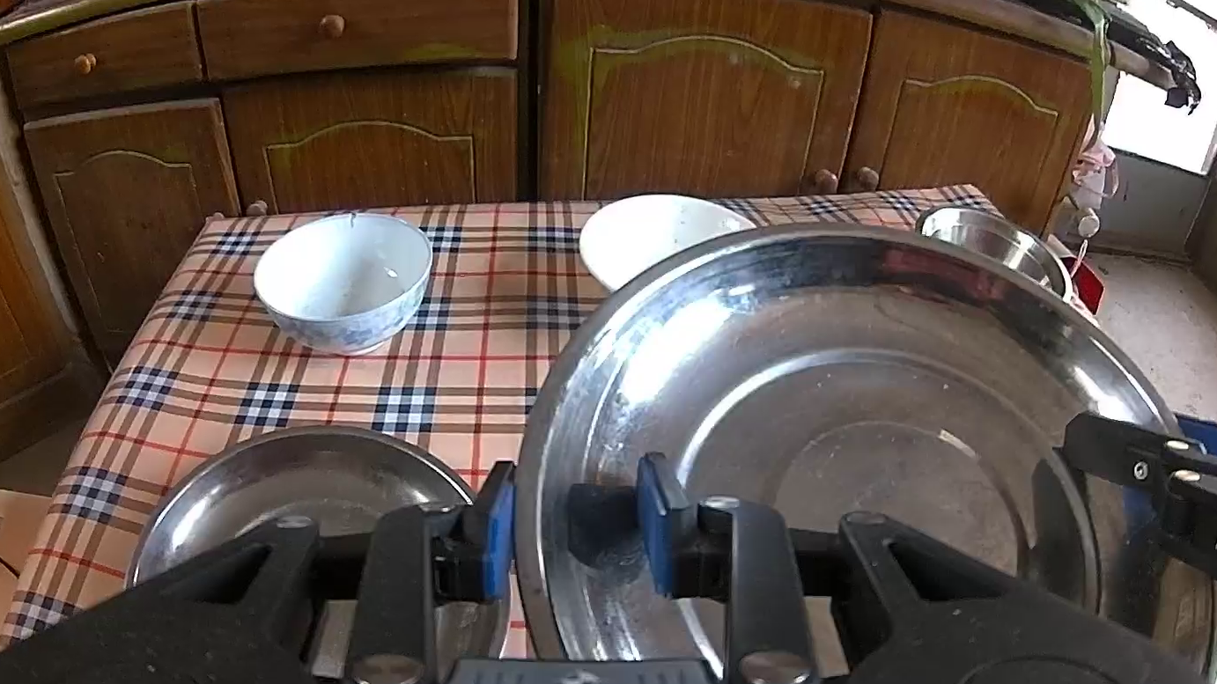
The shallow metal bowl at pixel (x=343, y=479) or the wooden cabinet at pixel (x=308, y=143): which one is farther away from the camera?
The wooden cabinet.
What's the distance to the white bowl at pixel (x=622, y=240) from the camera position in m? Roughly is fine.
0.54 m.
